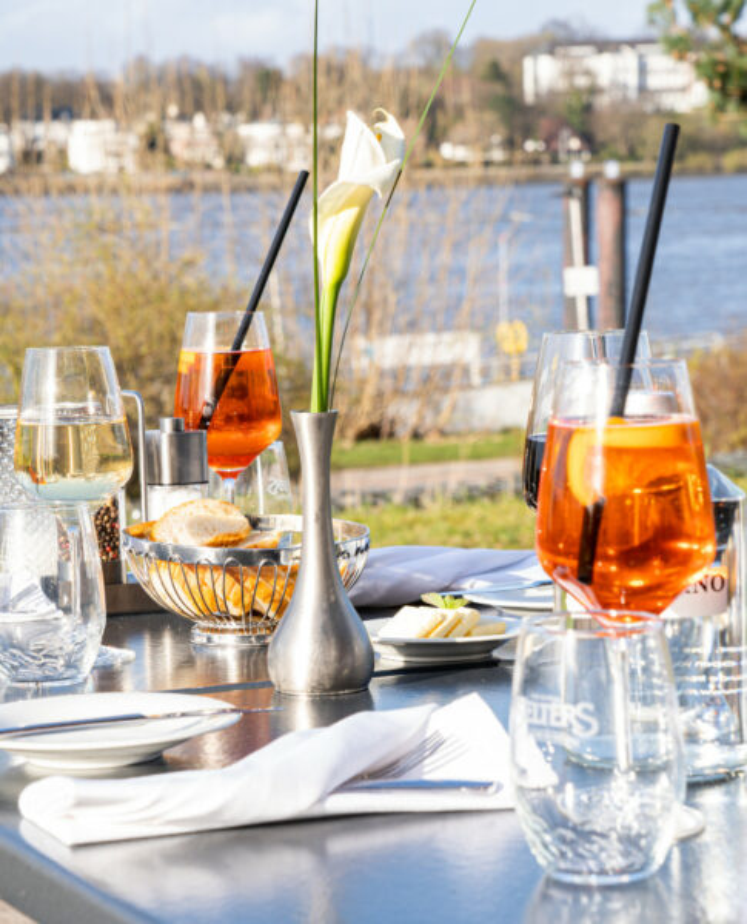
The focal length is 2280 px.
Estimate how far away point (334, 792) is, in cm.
107.8
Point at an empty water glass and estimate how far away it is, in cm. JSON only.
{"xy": [595, 744], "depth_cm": 94.4}
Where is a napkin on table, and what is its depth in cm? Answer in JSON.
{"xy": [282, 781], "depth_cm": 105.7}
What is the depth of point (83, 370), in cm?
152.2
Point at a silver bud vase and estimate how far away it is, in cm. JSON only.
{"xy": [318, 593], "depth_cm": 127.8}
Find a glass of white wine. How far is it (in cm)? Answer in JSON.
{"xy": [73, 433], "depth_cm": 150.9}
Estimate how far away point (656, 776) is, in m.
0.952
